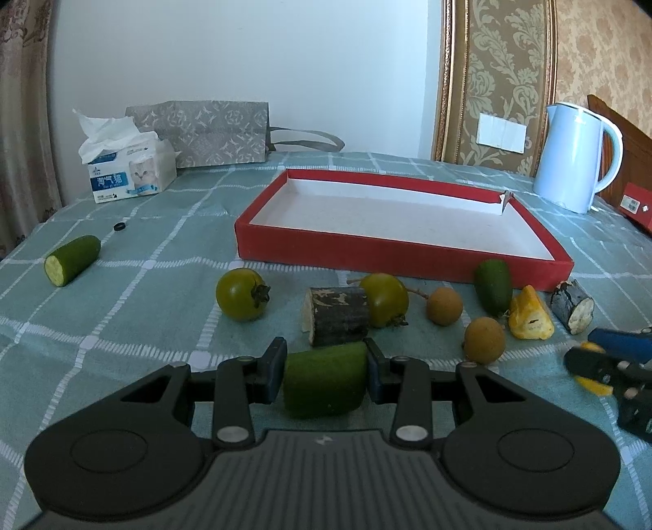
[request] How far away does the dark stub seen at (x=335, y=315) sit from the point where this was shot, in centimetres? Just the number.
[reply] 16.6
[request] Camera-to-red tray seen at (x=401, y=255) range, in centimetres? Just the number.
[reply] 23.3
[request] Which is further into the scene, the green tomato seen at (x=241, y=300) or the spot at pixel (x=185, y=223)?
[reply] spot at pixel (x=185, y=223)
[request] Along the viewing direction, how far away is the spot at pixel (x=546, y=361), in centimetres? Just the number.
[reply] 16.5
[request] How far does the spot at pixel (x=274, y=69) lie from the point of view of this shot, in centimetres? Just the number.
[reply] 67.2
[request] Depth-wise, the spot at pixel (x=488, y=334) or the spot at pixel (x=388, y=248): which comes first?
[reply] spot at pixel (x=488, y=334)
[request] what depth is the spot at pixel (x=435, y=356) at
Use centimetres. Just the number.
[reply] 17.4
